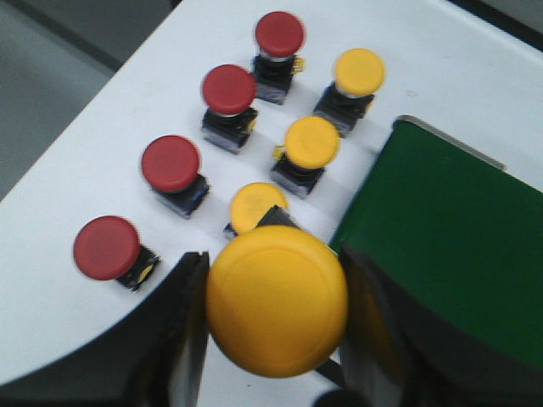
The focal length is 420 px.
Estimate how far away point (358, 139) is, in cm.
36.9
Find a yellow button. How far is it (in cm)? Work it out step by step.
Position in the image: (276, 296)
Edge pixels: (277, 225), (277, 376)
Size in pixels = 376 - 225 = 151 px
Real size ≈ 3.8 cm
Distance from the camera = focal length * real size / size in pixels = 420 * 3.8 / 151 = 10.6 cm
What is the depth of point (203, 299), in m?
0.110
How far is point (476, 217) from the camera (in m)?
0.279
